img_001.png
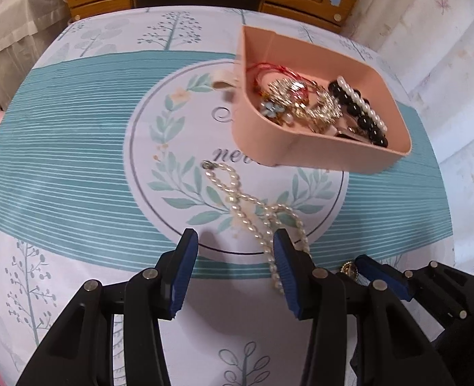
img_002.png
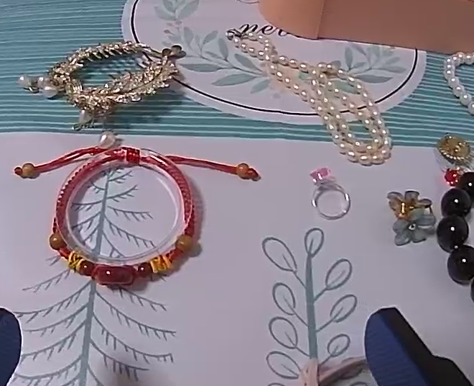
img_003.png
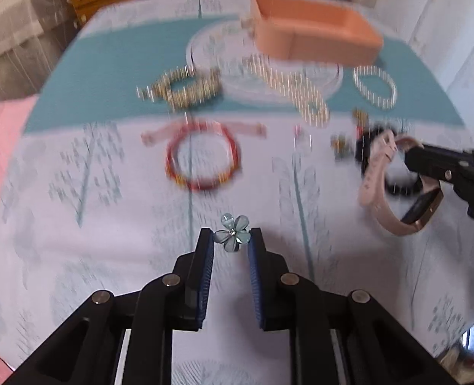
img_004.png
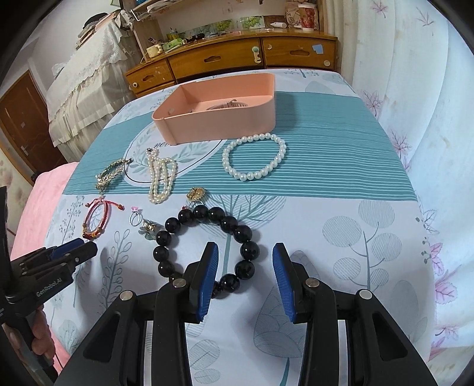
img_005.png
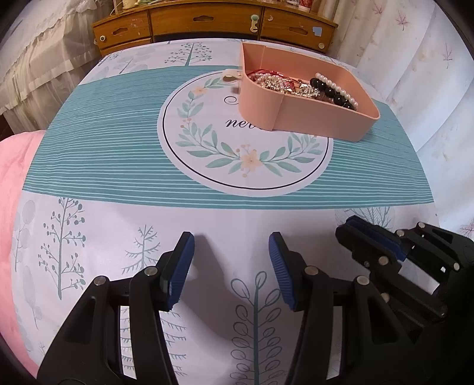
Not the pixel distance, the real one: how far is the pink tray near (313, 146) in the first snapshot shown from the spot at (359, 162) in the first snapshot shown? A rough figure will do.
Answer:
6 cm
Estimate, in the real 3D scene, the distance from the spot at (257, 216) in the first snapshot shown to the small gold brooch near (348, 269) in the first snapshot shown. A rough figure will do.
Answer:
9 cm
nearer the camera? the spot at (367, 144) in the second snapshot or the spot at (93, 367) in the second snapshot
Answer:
the spot at (93, 367) in the second snapshot
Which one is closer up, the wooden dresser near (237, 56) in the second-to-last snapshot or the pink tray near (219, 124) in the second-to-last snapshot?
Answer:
the pink tray
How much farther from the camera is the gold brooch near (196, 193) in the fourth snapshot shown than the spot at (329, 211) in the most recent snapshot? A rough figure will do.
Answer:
4 cm
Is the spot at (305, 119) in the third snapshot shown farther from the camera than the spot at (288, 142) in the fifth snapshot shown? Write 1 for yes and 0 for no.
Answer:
1
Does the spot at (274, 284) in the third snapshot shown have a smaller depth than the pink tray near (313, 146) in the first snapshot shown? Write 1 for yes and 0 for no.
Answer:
1
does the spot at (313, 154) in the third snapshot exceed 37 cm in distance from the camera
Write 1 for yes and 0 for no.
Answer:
0
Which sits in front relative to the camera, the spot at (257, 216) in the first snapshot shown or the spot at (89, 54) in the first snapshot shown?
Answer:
the spot at (257, 216) in the first snapshot shown
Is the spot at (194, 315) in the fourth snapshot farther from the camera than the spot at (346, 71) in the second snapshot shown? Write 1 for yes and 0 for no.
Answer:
0
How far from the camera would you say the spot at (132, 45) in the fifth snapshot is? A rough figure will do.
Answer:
60 cm
